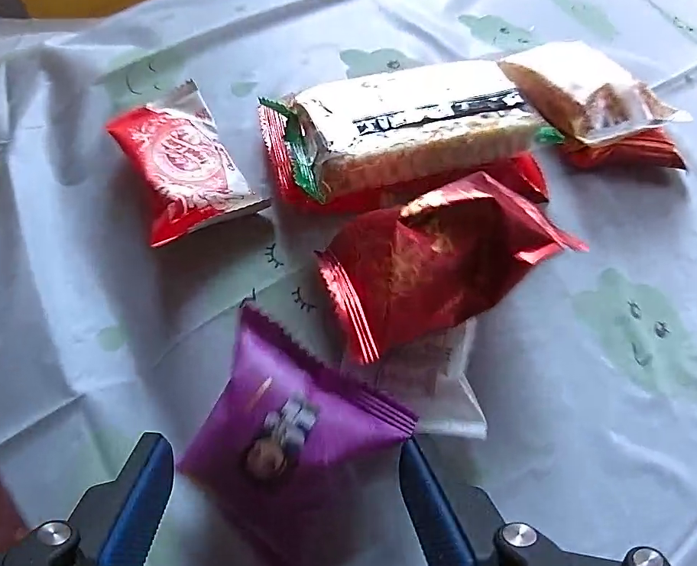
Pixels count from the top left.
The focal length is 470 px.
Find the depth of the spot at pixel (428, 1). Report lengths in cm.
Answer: 26.2 cm.
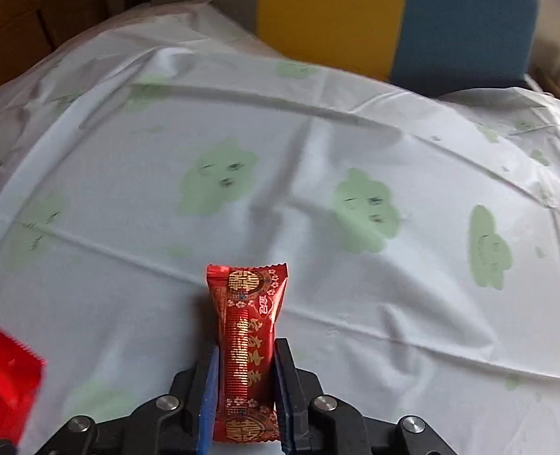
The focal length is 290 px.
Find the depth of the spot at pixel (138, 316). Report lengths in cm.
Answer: 12.6 cm.
